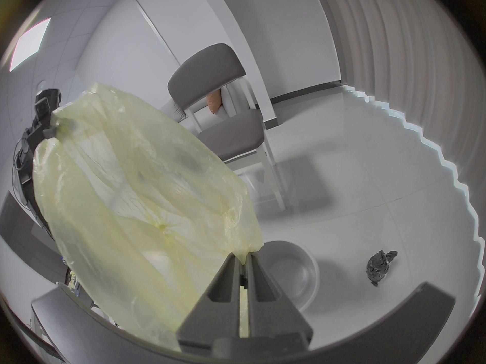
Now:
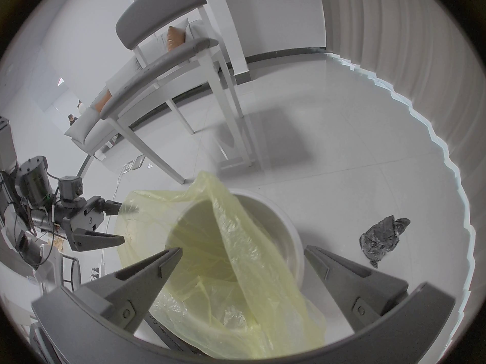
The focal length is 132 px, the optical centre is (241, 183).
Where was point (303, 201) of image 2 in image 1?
[324, 238]
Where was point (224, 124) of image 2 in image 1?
[261, 171]
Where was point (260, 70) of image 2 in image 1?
[285, 112]
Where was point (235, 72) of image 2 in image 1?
[264, 119]
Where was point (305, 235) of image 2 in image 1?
[325, 263]
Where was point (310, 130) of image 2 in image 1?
[331, 177]
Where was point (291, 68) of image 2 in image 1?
[312, 109]
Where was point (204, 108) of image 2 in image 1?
hidden
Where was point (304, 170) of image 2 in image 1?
[325, 213]
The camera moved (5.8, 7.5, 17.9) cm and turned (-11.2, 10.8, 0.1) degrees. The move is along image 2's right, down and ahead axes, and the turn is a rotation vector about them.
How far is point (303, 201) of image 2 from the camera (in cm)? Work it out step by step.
Match in image 1: (324, 238)
Lens distortion: too large to triangulate
Estimated depth ≈ 40.8 cm
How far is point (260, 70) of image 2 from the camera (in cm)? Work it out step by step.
Match in image 1: (285, 112)
Lens distortion: too large to triangulate
Estimated depth ≈ 110.0 cm
